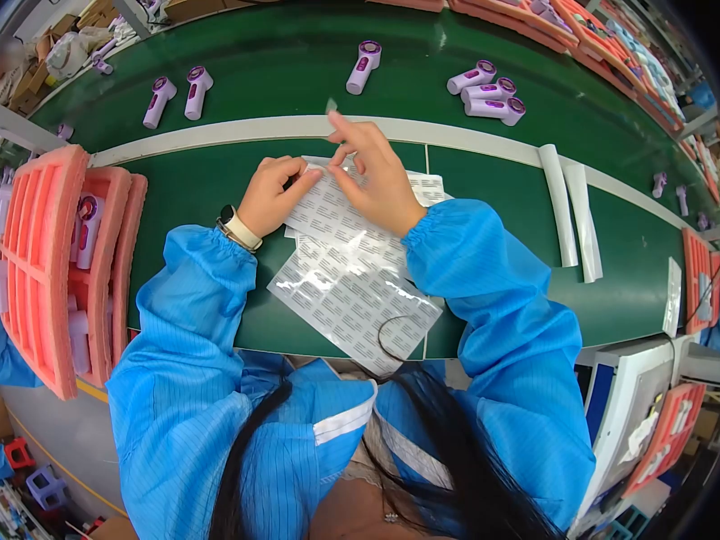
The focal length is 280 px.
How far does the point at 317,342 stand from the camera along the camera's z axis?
1.101ft

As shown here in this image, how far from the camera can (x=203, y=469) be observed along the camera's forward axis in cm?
13.8

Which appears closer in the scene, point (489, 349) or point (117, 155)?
point (489, 349)

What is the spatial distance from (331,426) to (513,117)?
477mm

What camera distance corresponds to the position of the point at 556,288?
0.352 meters

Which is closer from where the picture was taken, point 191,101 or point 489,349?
point 489,349

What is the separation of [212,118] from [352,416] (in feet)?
1.550

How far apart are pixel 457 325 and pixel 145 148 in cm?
56.3

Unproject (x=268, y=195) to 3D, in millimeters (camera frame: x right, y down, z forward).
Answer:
(-97, -81, 279)

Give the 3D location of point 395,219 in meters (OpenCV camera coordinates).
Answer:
(0.037, -0.052, 0.282)

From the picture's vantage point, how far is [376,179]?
0.252 meters

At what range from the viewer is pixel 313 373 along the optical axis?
363 mm

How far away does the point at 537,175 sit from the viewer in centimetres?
36.7

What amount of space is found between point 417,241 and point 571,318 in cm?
20.5

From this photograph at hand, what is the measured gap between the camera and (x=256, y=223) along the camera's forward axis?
0.959 feet

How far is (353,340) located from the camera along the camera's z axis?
33.9cm

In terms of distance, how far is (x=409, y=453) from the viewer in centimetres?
17.9

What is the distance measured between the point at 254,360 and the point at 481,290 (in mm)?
417

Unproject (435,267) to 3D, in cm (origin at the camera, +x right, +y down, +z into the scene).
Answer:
(7.8, -0.3, 28.1)

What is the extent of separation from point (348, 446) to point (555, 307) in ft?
0.924
